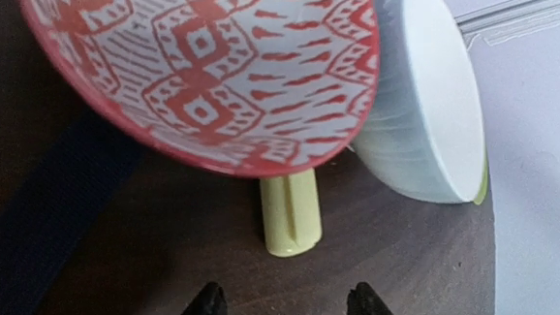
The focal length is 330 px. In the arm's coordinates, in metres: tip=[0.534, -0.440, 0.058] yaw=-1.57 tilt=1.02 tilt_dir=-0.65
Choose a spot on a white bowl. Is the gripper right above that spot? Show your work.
White bowl: pixel (421, 139)
Spot straight below the gripper: (226, 285)
Gap right in the image ~ 0.039 m
Gap up in the image ~ 0.054 m
Image right, in the arm's axes = (cos(yaw), sin(yaw)) = (cos(-1.57), sin(-1.57)) = (0.001, -1.000)
Image up, in the arm's axes = (-sin(yaw), cos(yaw)) = (1.000, 0.001)
Move = gap right * image right + gap up * image up = 0.039 * (0.001, -1.000) + 0.054 * (1.000, 0.001) = (0.054, -0.039) m
Goal = tip + move = (0.534, -0.440) + (0.054, -0.039) = (0.588, -0.479) m
Distance to move = sqrt(0.054**2 + (-0.039)**2) = 0.067 m
Lined up (within 0.02 m)? 0.067 >= 0.02, so no
